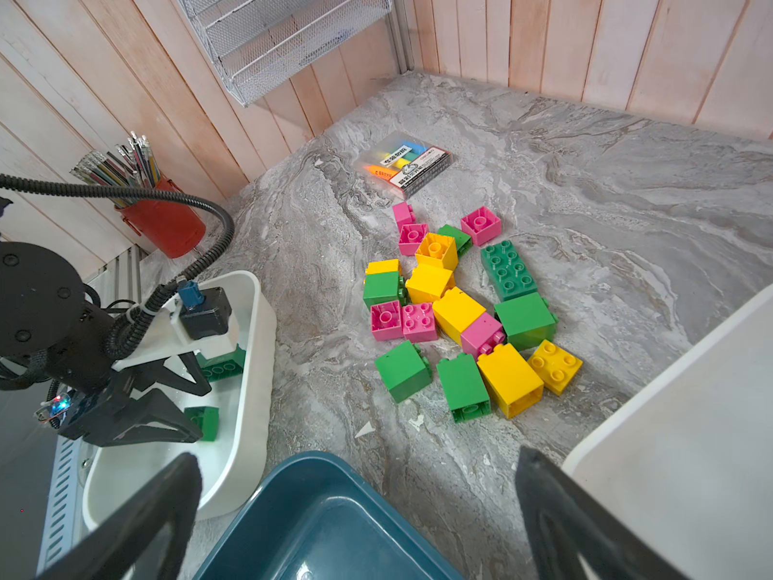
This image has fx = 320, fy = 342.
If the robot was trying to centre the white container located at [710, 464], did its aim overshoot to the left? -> yes
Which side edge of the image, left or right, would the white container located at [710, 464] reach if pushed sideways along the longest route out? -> left
